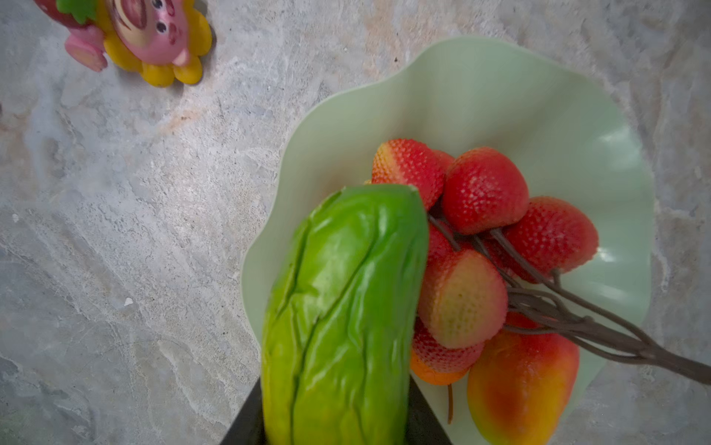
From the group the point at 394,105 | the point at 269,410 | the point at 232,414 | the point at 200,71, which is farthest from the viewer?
the point at 232,414

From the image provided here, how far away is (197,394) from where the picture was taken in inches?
8.06

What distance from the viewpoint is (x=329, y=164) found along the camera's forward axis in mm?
130

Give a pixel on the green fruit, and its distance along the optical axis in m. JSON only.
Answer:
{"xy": [343, 308], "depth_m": 0.057}

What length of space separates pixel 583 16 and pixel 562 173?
11.2 cm

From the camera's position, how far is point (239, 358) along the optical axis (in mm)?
202

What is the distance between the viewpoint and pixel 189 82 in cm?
15.6

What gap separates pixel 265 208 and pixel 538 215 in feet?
0.526

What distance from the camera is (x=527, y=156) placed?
0.154 m

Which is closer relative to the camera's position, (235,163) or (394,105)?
(394,105)

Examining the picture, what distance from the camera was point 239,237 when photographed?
0.182 m

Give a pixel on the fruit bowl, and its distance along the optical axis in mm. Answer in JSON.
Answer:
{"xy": [480, 88], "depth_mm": 128}

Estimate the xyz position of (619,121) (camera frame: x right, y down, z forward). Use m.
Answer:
(0.142, -0.056, 0.128)

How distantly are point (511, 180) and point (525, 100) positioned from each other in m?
0.056

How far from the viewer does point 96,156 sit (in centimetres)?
16.2

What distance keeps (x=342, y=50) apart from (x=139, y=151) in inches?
5.76

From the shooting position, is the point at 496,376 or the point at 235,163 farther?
the point at 235,163

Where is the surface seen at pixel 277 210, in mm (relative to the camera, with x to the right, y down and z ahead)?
(-31, -12, 117)

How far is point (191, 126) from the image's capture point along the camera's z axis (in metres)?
0.164
